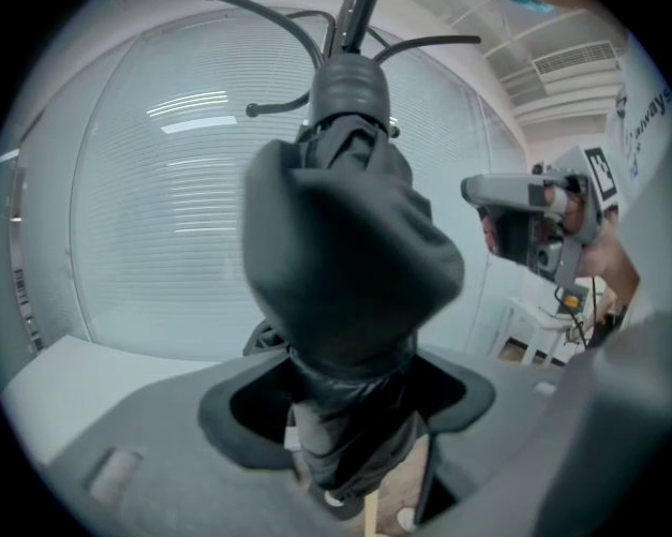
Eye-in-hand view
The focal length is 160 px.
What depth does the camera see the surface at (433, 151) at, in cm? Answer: 64.8 centimetres from the camera.
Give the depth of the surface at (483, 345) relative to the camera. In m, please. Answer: The depth is 0.935 metres.
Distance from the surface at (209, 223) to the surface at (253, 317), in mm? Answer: About 373 millimetres, straight-line.
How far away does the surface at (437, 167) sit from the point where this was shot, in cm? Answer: Maybe 67.3 centimetres.
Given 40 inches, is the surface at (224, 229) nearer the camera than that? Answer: Yes.
